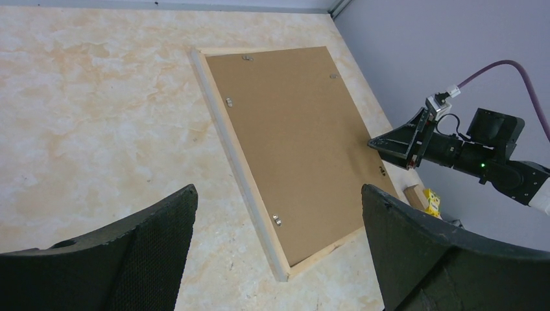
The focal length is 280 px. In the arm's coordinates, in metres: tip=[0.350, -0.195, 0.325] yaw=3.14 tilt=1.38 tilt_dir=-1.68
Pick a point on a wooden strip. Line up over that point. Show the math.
Wooden strip: at (279, 265)
Going straight down, the gripper lands at: (169, 258)
Gap right in the picture ≈ 0.174 m
Gap up in the picture ≈ 0.000 m
Picture right, in the arm's axes = (cos(yaw), sin(yaw)) = (cos(3.14), sin(3.14)) = (-1.000, 0.002)
Picture up, in the arm's axes = (-sin(yaw), cos(yaw)) = (-0.002, -1.000)
Move = gap right × picture right + gap up × picture up = 0.174 × (-1.000, 0.002) + 0.000 × (-0.002, -1.000) = (-0.174, 0.000) m
Target = tip + move = (0.350, -0.195) + (-0.174, 0.000) = (0.176, -0.195) m
Length of the move = √((-0.174)² + 0.000²) = 0.174 m
Lined up already (within 0.02 m)? 0.174 ≥ 0.02, so no
